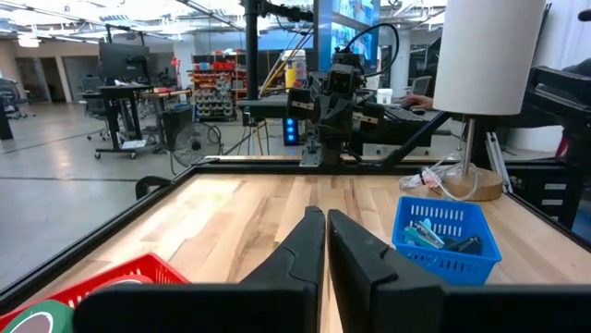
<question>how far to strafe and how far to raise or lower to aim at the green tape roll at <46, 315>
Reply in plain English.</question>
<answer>0.232 m to the left and 0.154 m down, then it's aligned.</answer>
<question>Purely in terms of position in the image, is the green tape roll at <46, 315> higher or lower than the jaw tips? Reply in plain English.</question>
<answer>In the image, the green tape roll at <46, 315> appears lower than the jaw tips.</answer>
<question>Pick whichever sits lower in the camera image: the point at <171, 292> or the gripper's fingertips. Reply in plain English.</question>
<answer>The point at <171, 292> is lower in the camera image.</answer>
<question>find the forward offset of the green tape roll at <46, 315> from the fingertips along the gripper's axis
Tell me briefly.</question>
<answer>0.104 m forward.</answer>
